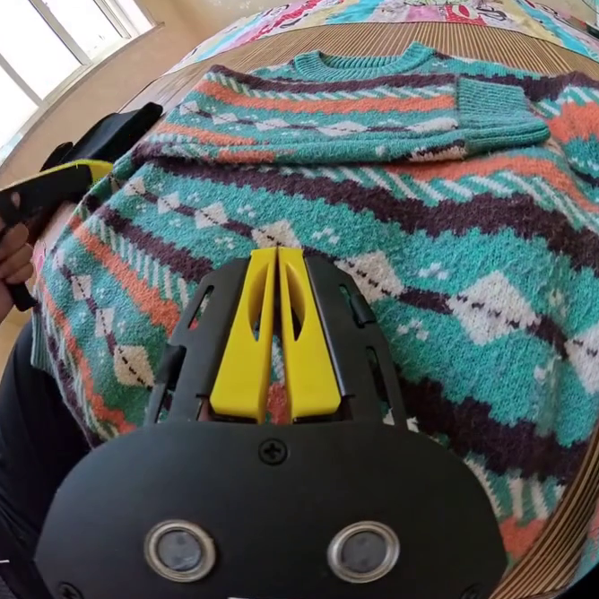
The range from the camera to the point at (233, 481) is 44 mm.
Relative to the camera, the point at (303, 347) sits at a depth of 78 mm.
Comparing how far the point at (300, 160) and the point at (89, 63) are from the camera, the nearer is the point at (300, 160).
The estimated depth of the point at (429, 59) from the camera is 207 mm.
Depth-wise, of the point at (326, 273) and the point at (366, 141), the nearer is the point at (326, 273).
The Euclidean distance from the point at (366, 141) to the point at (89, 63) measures 2023 mm.
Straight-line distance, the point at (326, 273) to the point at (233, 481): 79 mm.
